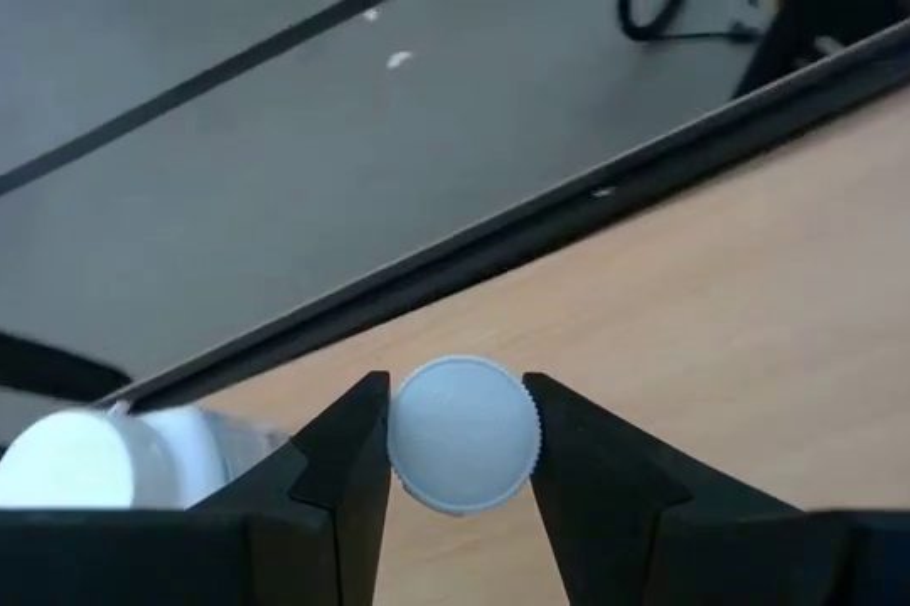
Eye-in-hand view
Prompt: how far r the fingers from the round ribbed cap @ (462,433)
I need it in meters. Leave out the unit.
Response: 0.019

